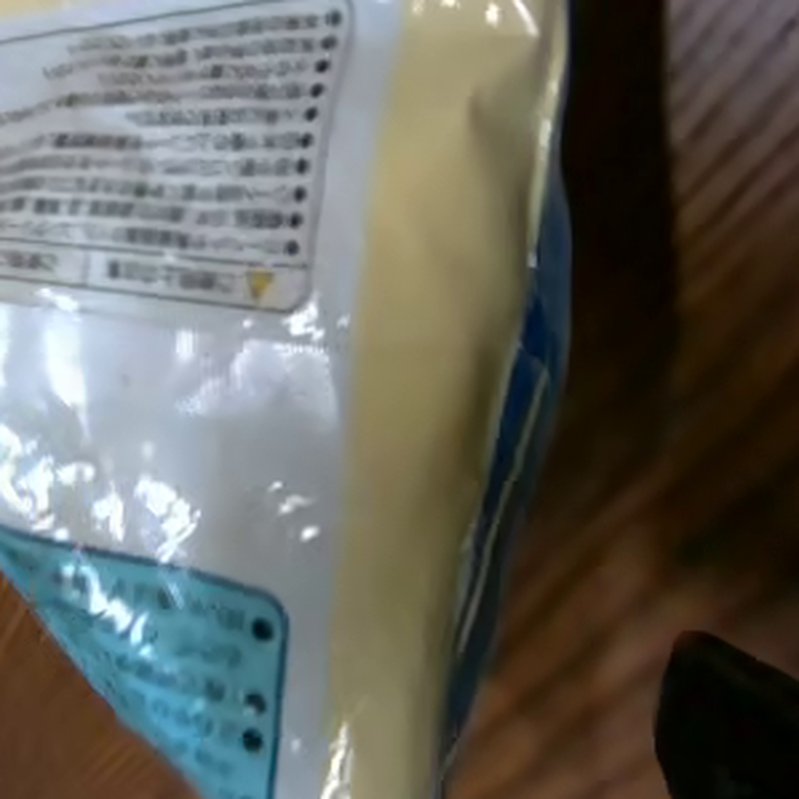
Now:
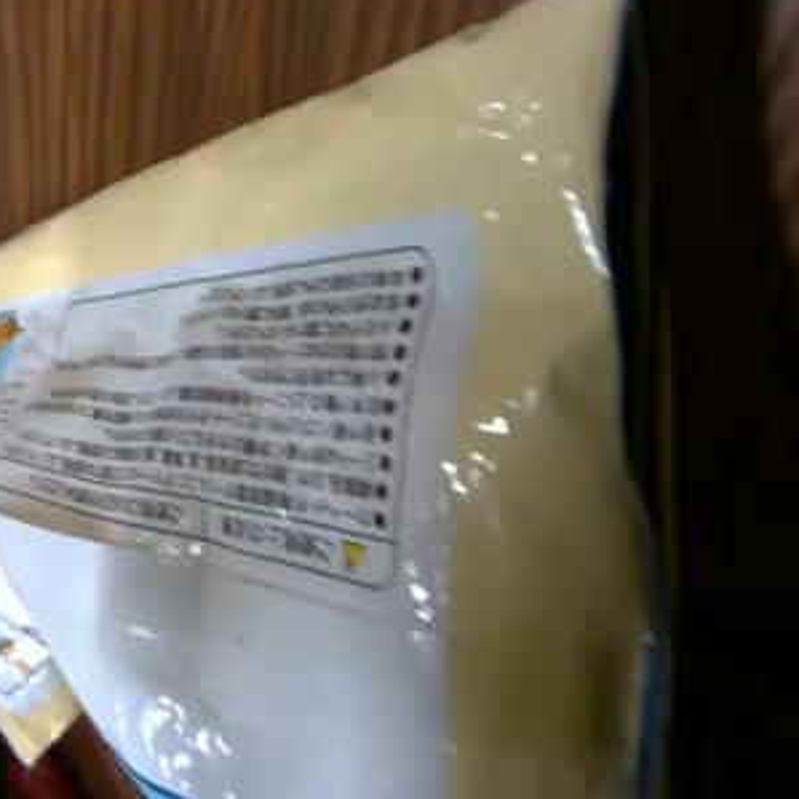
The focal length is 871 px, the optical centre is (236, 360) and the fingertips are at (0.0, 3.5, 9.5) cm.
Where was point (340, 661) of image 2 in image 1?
[240, 386]
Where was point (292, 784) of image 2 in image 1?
[179, 510]
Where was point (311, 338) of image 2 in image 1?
[214, 80]
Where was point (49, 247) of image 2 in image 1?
out of view
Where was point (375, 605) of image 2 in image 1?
[283, 328]
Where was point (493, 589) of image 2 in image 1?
[405, 300]
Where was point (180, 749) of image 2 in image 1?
[55, 494]
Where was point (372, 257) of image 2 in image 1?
[283, 3]
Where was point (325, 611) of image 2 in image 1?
[225, 340]
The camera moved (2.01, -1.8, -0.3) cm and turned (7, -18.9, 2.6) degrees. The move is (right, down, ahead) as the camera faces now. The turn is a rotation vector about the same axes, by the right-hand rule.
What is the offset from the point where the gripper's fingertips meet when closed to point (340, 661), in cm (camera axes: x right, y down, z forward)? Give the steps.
Match in image 1: (240, 386)
Lens distortion: small
Corrected for the turn = (240, 386) rotated by (-7, 18.9, -2.6) degrees = (545, 492)
Disparity in x = 545 − 340 = 205 px
Pixels from centre = 545 − 236 = 309 px
Depth = (focal length × move right − pixels from centre × move ahead) ÷ disparity = (871 × 2.01 − 309 × (-0.3)) ÷ 205 = (1750.71 − (-92.7)) ÷ 205 = 1843.41 ÷ 205 = 9.0 cm
Right of the camera = (x − centre x) × depth ÷ focal length = (340 − 236) × 9.0 ÷ 871 = 1.1 cm
Down from the camera = (y − centre y) × depth ÷ focal length = (661 − 360) × 9.0 ÷ 871 = 3.1 cm
Offset = (right, down, depth) − fingertips = (1.1, 3.1, 9.0) − (0.0, 3.5, 9.5) = (1.1, -0.4, -0.5) cm
Between the fingers? yes
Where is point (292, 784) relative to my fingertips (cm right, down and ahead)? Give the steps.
Match in image 1: (179, 510)
Lens distortion: small
Corrected for the turn = (179, 510) rotated by (-7, 18.9, -2.6) degrees = (485, 627)
Disparity in x = 485 − 292 = 193 px
Pixels from centre = 485 − 236 = 249 px
Depth = (focal length × move right − pixels from centre × move ahead) ÷ disparity = (871 × 2.01 − 249 × (-0.3)) ÷ 193 = (1750.71 − (-74.7)) ÷ 193 = 1825.41 ÷ 193 = 9.5 cm
Right of the camera = (x − centre x) × depth ÷ focal length = (292 − 236) × 9.5 ÷ 871 = 0.6 cm
Down from the camera = (y − centre y) × depth ÷ focal length = (784 − 360) × 9.5 ÷ 871 = 4.6 cm
Offset = (right, down, depth) − fingertips = (0.6, 4.6, 9.5) − (0.0, 3.5, 9.5) = (0.6, 1.1, 0.0) cm
Between the fingers? maybe
